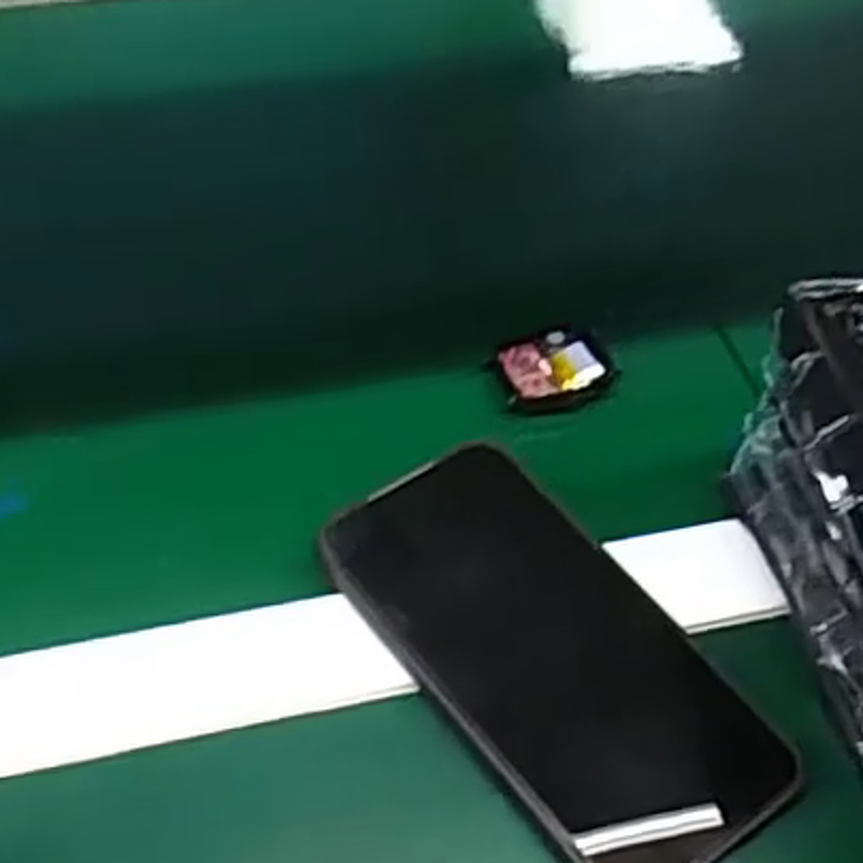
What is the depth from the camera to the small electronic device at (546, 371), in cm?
47.8
